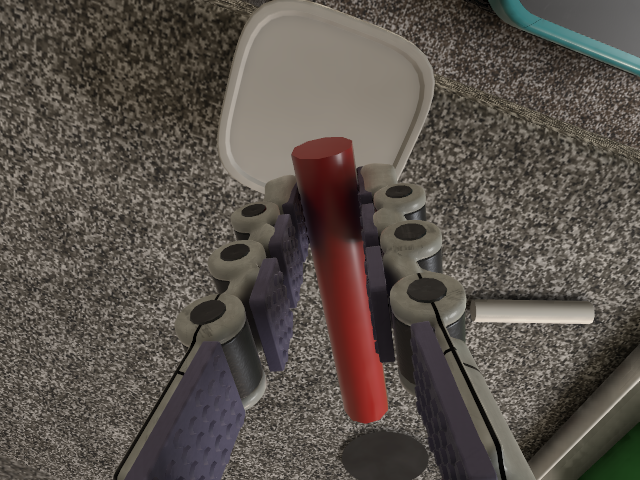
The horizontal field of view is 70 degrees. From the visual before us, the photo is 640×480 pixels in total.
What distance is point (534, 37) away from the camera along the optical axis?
1047 mm

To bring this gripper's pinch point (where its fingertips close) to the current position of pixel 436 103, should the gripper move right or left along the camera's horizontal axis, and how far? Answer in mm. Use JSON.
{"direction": "right", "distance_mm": 80}

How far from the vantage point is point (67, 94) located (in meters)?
0.34

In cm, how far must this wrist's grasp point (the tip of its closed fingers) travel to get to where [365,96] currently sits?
13.8

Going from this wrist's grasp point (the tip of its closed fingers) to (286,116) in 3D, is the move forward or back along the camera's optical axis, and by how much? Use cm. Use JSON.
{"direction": "forward", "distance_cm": 12.1}

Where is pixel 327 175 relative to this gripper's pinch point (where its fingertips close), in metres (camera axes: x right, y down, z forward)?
(-0.002, -0.014, -0.009)

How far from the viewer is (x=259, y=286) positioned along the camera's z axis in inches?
4.14

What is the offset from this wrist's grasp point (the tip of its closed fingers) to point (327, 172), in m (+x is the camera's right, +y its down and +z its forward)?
(-0.002, -0.015, -0.010)

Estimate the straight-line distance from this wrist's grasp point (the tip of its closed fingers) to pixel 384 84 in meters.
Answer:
0.14

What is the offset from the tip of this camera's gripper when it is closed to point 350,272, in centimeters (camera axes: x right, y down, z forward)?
(0.7, 1.6, 0.9)

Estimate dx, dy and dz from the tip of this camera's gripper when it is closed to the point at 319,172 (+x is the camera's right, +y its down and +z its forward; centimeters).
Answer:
(-0.4, -1.5, -1.0)

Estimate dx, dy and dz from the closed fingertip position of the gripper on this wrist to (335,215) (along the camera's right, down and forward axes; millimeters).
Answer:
(1, -3, -2)

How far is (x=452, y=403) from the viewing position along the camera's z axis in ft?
0.23

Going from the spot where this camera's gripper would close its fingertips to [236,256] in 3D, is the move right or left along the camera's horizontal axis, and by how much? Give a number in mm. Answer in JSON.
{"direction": "left", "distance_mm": 25}

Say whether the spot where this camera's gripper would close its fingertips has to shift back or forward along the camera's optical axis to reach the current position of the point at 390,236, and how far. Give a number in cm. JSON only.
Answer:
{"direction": "back", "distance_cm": 3.7}

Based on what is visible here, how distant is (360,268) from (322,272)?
13mm

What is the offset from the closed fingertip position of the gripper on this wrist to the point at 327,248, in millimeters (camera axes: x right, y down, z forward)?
(-1, 8, 5)

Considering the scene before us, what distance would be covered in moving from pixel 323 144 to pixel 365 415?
116 millimetres

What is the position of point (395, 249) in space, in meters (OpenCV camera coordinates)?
(0.018, 0.002, 0.108)

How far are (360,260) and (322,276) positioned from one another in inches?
0.58
